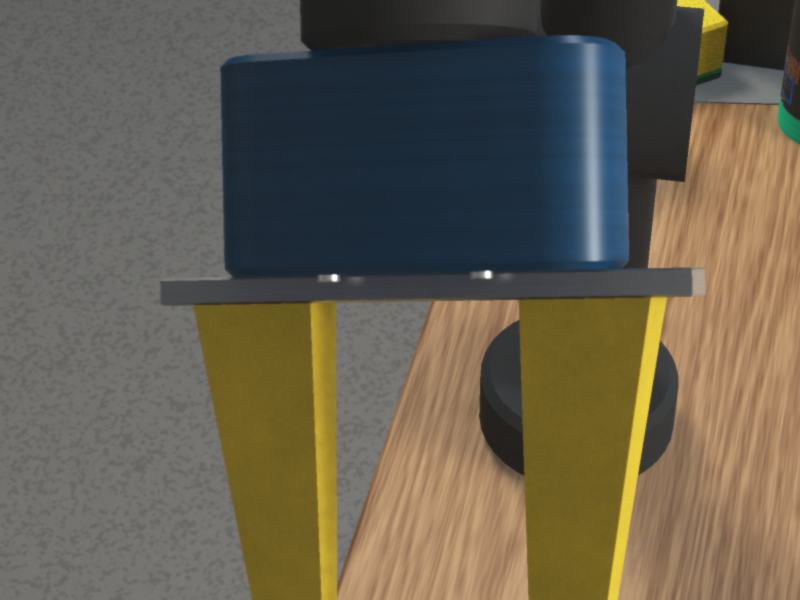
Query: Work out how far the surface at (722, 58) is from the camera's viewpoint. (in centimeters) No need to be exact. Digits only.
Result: 111
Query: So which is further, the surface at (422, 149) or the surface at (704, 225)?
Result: surface at (704, 225)
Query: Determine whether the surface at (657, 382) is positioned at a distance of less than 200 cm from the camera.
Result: yes
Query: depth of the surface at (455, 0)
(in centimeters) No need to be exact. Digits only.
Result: 41
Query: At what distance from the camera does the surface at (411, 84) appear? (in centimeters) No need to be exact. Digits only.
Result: 41
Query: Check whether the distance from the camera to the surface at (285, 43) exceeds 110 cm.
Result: yes
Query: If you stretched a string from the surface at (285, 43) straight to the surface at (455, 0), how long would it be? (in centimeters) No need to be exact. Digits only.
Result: 185
